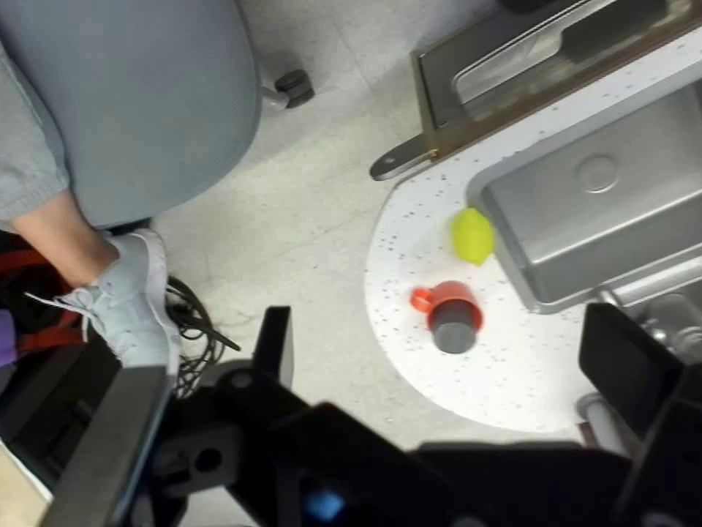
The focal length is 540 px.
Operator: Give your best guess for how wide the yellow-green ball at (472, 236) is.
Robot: 49 mm
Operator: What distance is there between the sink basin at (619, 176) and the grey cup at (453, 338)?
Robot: 249 mm
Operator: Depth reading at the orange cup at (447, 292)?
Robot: 566 mm
